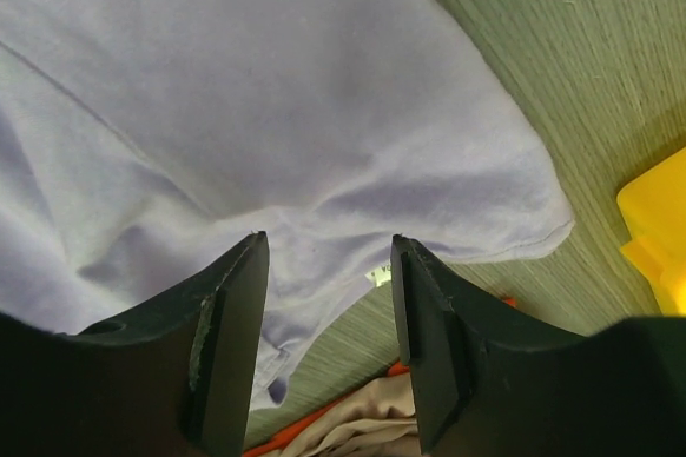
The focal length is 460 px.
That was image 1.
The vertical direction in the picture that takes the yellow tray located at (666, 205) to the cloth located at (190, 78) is up.
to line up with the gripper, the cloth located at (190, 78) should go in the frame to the right.
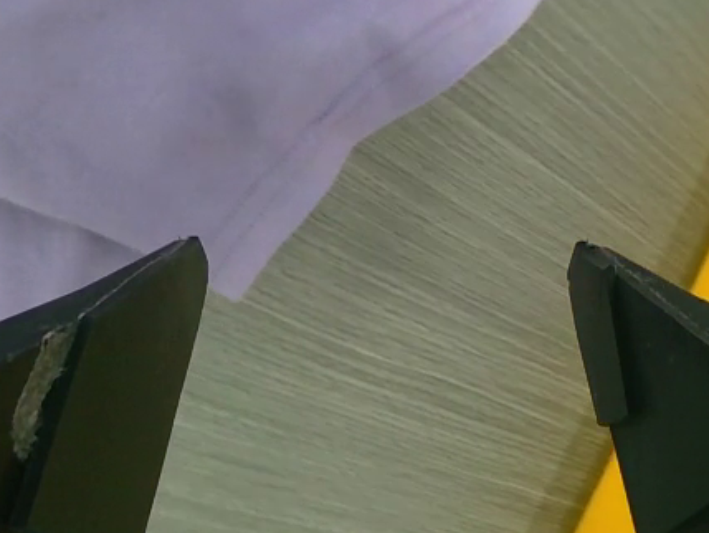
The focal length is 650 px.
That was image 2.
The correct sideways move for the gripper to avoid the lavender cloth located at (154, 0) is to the right.
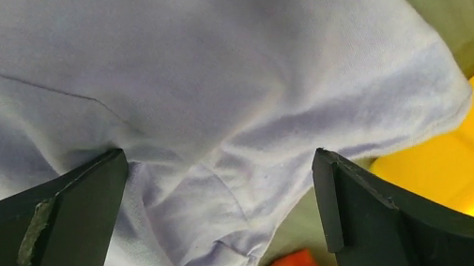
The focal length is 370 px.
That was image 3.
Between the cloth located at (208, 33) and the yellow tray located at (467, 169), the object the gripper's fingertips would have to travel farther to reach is the yellow tray.
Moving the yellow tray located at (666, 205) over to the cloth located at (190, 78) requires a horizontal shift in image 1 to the left.
